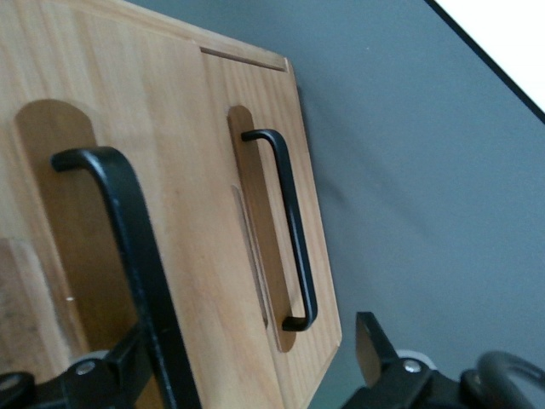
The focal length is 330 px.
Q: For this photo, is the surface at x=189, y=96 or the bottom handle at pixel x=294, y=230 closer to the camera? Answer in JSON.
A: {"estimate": "surface at x=189, y=96"}
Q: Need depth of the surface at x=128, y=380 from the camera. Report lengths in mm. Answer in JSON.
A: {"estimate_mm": 111}
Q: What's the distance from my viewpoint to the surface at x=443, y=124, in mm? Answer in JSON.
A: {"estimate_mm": 309}
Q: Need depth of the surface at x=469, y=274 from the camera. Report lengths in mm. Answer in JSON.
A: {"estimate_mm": 330}
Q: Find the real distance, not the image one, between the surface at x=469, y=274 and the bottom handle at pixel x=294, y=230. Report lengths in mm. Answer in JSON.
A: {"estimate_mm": 201}
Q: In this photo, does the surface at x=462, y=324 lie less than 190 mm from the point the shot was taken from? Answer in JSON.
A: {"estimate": false}
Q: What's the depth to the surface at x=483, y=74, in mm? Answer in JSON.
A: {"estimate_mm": 284}
